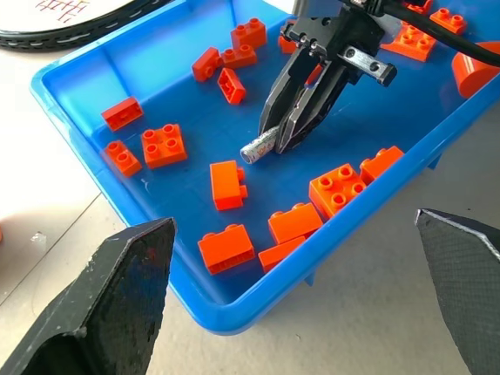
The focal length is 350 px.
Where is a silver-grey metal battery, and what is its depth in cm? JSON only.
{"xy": [253, 152], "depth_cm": 23.5}
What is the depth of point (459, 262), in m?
0.08
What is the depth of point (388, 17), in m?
0.20
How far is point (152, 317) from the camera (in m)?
0.08
